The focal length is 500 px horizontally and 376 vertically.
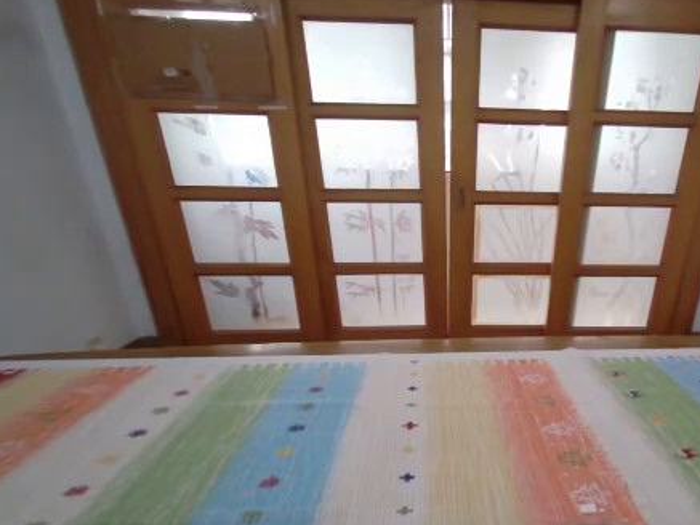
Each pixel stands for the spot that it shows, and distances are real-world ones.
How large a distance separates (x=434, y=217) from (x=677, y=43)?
4.348ft

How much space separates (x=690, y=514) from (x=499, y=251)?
2008 millimetres

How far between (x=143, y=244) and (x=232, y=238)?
358mm

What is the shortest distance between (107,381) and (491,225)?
182.9 cm

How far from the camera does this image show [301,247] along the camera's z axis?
2442mm

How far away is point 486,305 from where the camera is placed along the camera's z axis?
7.992 feet

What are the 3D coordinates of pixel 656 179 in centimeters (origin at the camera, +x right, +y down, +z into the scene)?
(134.8, -51.2, 205.2)

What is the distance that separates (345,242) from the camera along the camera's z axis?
8.016ft

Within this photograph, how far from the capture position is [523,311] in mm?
2440

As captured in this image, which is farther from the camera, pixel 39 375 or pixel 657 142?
pixel 657 142

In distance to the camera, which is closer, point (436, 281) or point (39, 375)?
point (39, 375)

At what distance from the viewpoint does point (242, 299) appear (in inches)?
105.03

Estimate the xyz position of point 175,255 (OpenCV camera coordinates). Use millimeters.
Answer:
(-728, -25, 2458)

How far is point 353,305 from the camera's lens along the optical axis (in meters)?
2.57

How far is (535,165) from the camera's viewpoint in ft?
7.13

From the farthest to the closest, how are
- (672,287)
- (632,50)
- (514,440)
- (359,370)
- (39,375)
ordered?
(672,287) → (632,50) → (39,375) → (359,370) → (514,440)

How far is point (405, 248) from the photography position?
2.40 m

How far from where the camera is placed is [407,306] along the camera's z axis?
254.1cm

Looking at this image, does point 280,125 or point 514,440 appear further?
point 280,125

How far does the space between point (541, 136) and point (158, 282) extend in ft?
6.38

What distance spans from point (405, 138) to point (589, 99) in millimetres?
782

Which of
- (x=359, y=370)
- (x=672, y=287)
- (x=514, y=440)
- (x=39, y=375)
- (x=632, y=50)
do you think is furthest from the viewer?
(x=672, y=287)

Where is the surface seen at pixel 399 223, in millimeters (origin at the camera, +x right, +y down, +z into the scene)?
(228, -239, 2353)
